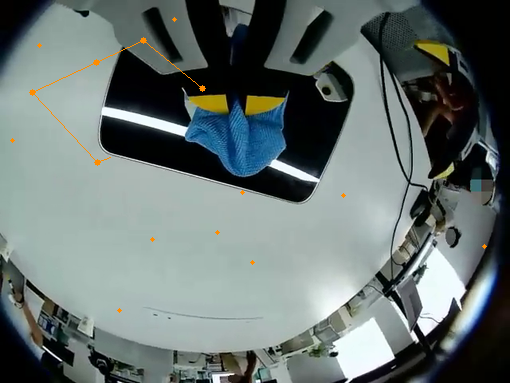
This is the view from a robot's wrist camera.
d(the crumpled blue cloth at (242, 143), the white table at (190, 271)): 0.193 m
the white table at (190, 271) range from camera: 0.207 m
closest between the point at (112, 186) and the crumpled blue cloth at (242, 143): the crumpled blue cloth at (242, 143)
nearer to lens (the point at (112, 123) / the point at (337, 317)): the point at (112, 123)
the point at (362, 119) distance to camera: 0.155 m
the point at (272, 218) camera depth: 0.188 m
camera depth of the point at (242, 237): 0.193 m
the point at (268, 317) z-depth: 0.341 m
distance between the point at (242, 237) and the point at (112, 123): 0.186 m
